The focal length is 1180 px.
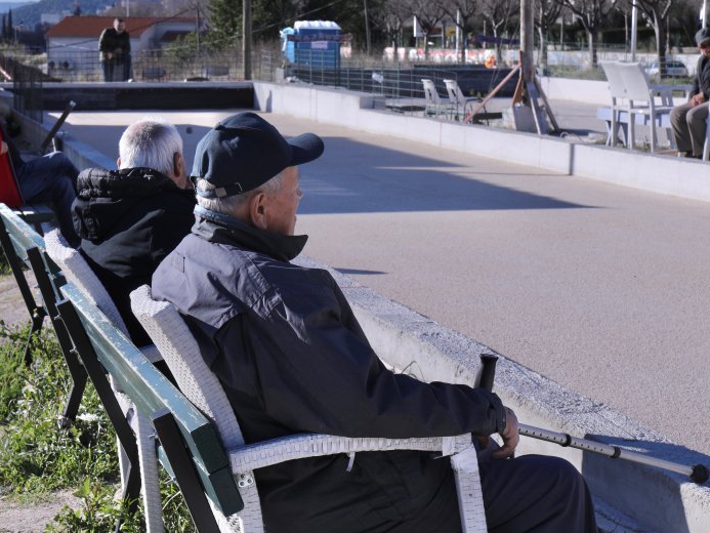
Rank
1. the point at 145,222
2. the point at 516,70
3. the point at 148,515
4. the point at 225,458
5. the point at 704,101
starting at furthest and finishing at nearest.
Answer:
the point at 516,70 > the point at 704,101 > the point at 145,222 > the point at 148,515 > the point at 225,458

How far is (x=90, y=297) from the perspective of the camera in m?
3.73

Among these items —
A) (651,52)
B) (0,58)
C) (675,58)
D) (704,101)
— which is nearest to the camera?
(704,101)

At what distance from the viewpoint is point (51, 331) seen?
6.73 meters

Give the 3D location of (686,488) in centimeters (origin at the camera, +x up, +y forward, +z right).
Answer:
(-65, 345, 97)

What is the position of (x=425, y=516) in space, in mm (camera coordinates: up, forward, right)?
(-598, 2831, 169)

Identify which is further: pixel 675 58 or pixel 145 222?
pixel 675 58

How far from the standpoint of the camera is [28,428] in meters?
5.03

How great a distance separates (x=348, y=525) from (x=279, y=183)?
2.81ft

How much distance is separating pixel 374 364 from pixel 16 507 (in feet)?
7.56

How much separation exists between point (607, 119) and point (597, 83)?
67.7 feet

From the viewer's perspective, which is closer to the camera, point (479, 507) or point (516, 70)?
point (479, 507)

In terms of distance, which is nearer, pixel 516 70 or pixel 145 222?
pixel 145 222

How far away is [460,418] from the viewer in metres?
2.78

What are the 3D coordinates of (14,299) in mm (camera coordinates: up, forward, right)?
(-227, 8032, -2320)

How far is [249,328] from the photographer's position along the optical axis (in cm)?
267

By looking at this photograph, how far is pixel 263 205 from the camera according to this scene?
296 centimetres

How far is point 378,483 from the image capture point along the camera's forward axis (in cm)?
279

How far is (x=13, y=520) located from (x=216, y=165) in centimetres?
203

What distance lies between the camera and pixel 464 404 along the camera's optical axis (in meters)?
2.81

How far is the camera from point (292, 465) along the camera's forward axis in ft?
9.04

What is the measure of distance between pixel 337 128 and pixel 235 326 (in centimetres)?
1714

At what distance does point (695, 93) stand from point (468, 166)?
266 centimetres
